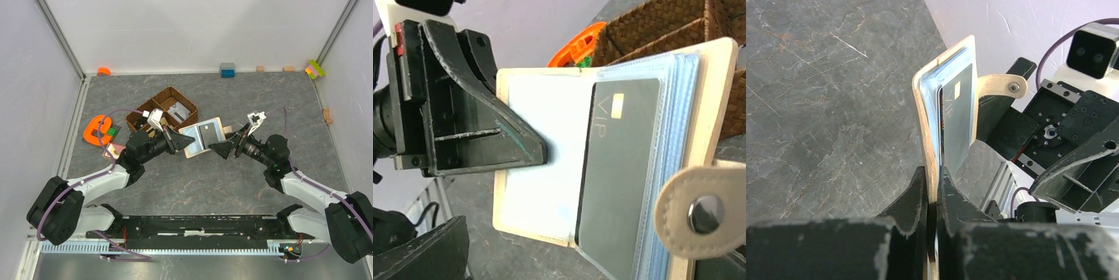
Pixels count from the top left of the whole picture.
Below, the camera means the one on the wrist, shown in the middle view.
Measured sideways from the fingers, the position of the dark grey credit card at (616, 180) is 2 cm right.
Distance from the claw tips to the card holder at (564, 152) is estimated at 6 cm.
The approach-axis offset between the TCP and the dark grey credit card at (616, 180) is 2 cm.
